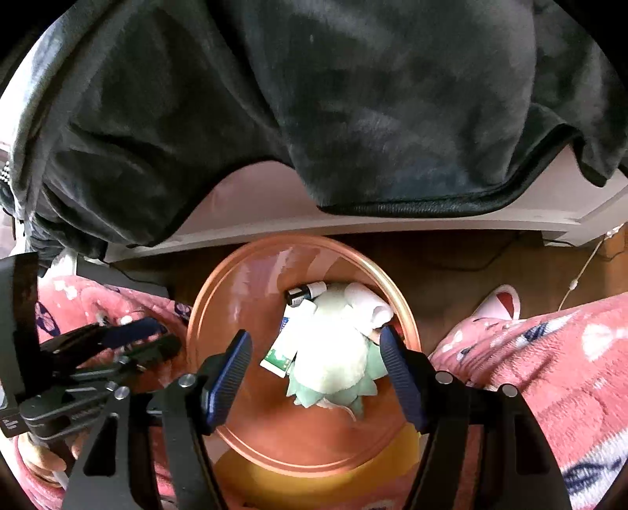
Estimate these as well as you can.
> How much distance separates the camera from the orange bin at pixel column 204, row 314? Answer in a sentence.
I'd estimate 0.245 m.
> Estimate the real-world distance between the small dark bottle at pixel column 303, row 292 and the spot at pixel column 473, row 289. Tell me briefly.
About 0.300 m apart.
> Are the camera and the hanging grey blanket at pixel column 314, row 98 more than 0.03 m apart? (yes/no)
yes
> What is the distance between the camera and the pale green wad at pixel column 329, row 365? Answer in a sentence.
It's roughly 0.273 m from the lens.
